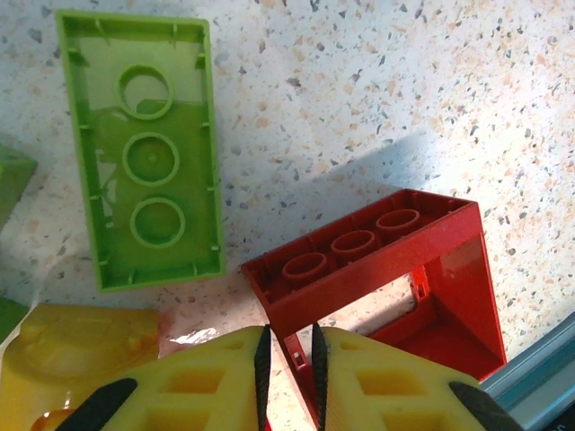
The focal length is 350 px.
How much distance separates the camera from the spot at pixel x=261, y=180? 10.7 cm.
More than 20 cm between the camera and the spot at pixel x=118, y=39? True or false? False.
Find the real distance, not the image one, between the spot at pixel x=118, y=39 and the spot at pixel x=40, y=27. 2.1 cm.
